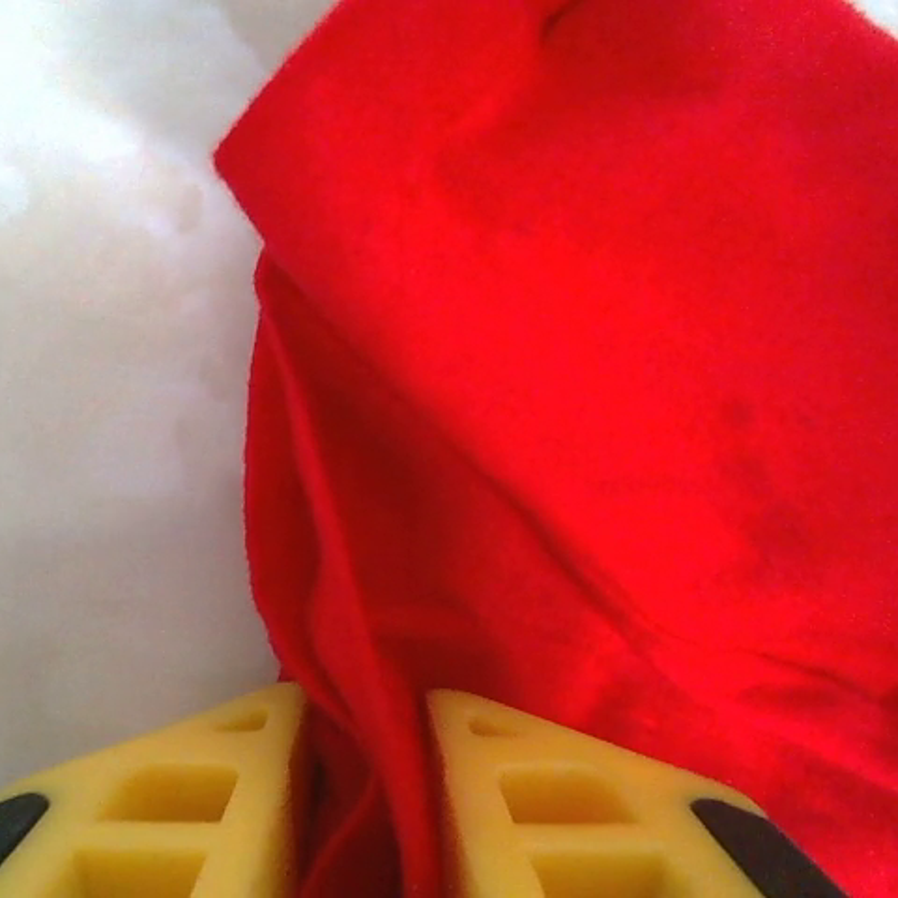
In the tool frame, the up-or-down offset from the tool line to the red cloth at (608, 453) is 3.1 centimeters up.
With respect to the gripper tips, the lateral displacement of the red cloth at (608, 453) is 3.1 centimeters to the right.
Only counting the approach direction, the red cloth at (608, 453) is forward of the fingertip plane by 1.6 centimeters.
